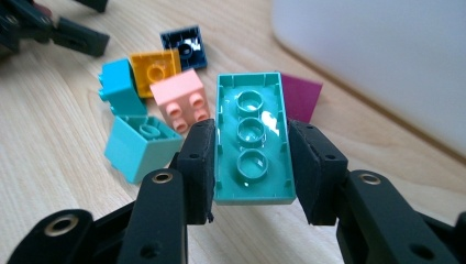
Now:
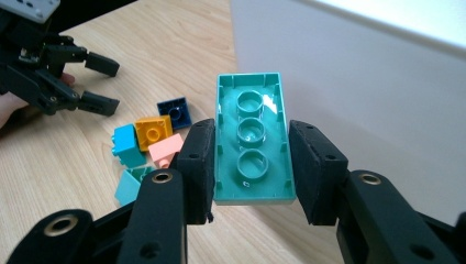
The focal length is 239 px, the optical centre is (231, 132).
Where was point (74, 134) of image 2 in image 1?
[51, 80]
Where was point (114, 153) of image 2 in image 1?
[103, 97]
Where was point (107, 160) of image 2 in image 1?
[94, 109]
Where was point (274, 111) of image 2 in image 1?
moved
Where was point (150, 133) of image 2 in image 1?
[151, 72]
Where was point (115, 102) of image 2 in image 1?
[105, 38]
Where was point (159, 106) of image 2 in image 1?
[164, 38]
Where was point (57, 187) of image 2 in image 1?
[27, 145]
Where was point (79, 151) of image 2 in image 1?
[58, 100]
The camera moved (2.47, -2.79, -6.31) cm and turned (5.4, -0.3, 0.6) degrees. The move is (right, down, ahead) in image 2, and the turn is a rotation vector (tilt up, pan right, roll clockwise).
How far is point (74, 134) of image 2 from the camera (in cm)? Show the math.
In image 1: (51, 80)
Lens distortion: small
Without the rotation = (51, 80) rotated by (-5.4, 0.3, -0.6) degrees = (55, 105)
Disparity in y = 105 - 134 = -29 px
Pixels from centre = 105 - 132 = -27 px
Depth = (focal length · move down - pixels from centre · move ahead) / disparity = (239 · (-2.79) - (-27) · (-6.31)) / (-29) = (-666.81 - 170.37) / (-29) = -837.18 / (-29) = 28.9 cm
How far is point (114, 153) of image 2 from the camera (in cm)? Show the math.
In image 1: (103, 97)
Lens distortion: small
Without the rotation = (103, 97) rotated by (-5.4, 0.3, -0.6) degrees = (106, 121)
Disparity in y = 121 - 153 = -32 px
Pixels from centre = 121 - 132 = -11 px
Depth = (focal length · move down - pixels from centre · move ahead) / disparity = (239 · (-2.79) - (-11) · (-6.31)) / (-32) = (-666.81 - 69.41) / (-32) = -736.22 / (-32) = 23.0 cm
